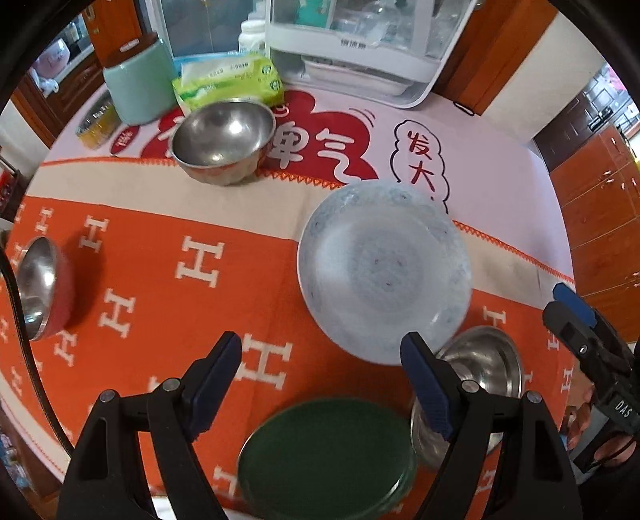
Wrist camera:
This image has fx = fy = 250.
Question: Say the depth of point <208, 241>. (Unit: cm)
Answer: 23.0 centimeters

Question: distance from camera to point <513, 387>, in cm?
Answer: 18.5 centimeters

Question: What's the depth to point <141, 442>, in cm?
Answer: 16.4 centimeters

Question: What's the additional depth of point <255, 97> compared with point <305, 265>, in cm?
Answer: 3.6 centimeters

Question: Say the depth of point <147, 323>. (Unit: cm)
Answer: 20.1 centimeters

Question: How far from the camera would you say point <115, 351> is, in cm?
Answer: 18.6 centimeters

